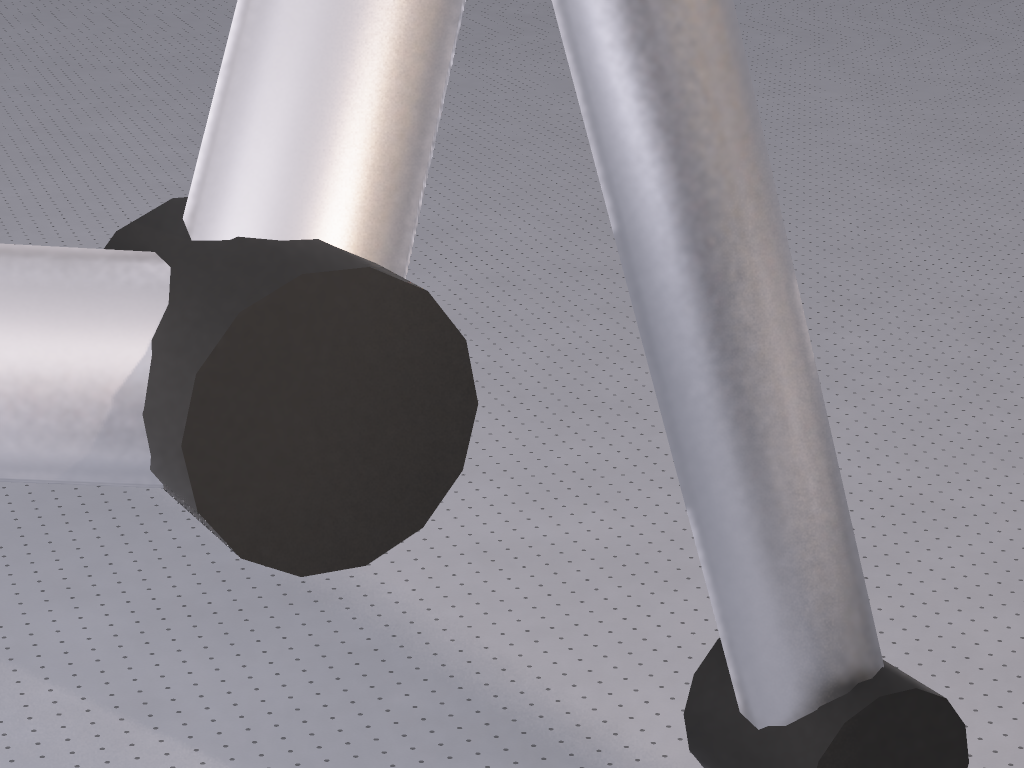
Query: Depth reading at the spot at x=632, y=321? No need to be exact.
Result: 136 cm
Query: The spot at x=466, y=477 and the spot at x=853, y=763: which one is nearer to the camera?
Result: the spot at x=853, y=763
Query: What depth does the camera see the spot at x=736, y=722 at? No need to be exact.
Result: 60 cm
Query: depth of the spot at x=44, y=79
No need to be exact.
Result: 208 cm
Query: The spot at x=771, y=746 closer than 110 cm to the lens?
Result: yes
